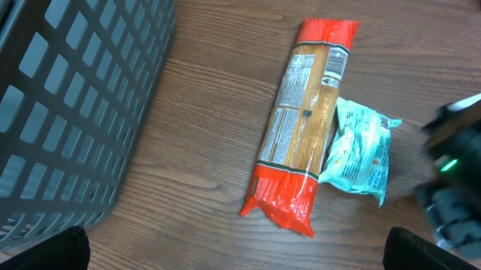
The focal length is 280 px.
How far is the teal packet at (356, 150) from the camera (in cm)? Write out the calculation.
Actual size ≈ 6.7 cm
Opposite edges: (331, 145), (388, 158)
Size in the image = √((388 - 331)² + (158 - 145)²) = 58 px
Depth = focal length · actual size / size in the image = 280 · 6.7 / 58 = 32.3 cm
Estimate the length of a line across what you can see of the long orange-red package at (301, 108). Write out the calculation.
Actual size ≈ 28.4 cm
Opposite edges: (277, 223), (321, 18)
Size in the image = √((321 - 277)² + (223 - 18)²) = 210 px
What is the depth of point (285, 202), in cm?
32.3
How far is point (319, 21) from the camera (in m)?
0.392
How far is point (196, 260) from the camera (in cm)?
34.5
